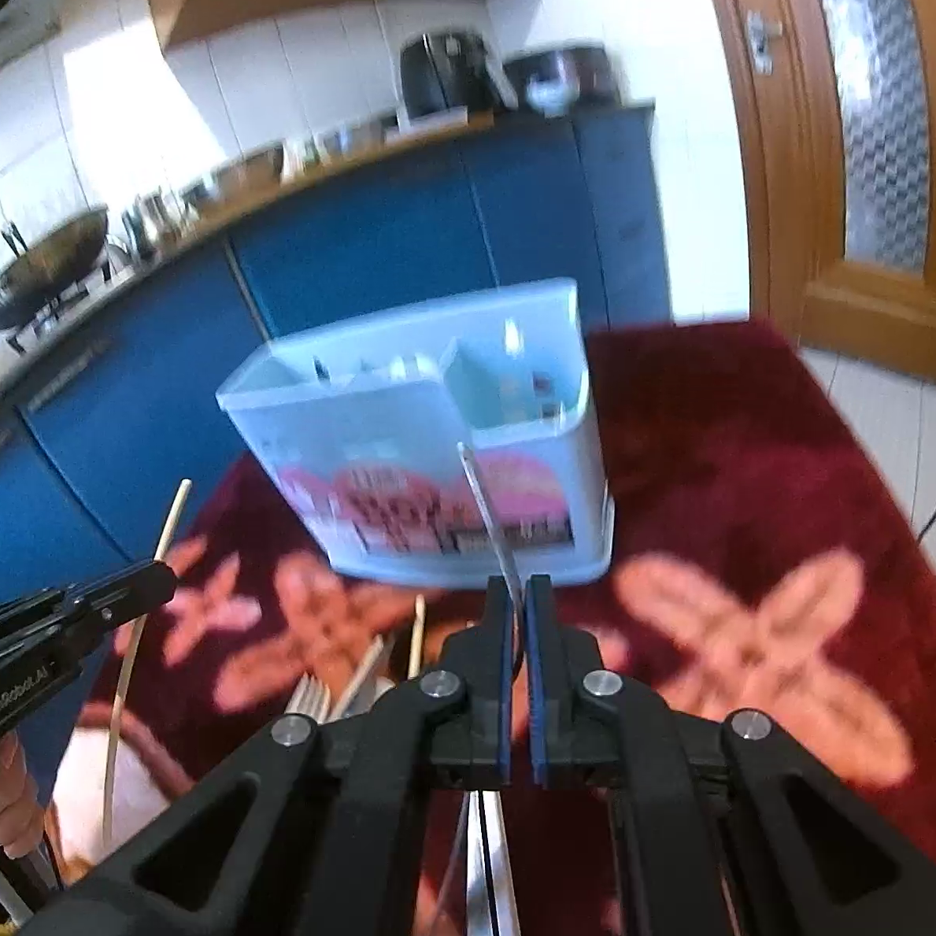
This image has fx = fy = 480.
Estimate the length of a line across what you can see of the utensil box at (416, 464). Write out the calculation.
Physical size ≈ 16.2 cm
Endpoints: (391, 308), (436, 587)
Size in pixels = √((436 - 391)² + (587 - 308)²) = 283 px
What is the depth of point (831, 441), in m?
0.288
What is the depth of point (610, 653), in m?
0.215
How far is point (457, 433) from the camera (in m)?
0.202
